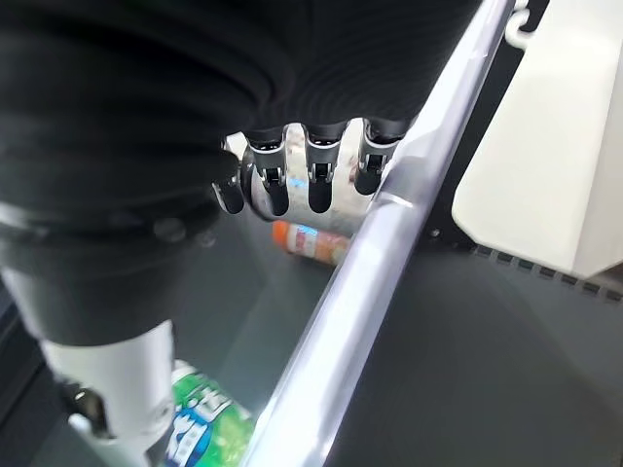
4.6 in — is pixel <159, 272> closer than that to the camera?

yes

What is the depth value of pixel <509, 427>?

approximately 13.2 in

Relative to the camera, is pixel <199, 120> nearer than pixel <451, 348>?

yes

Pixel <117, 444> is how far from the camera?

approximately 2.8 in

Farther one, pixel <113, 225> or pixel <446, 350>?

pixel <446, 350>

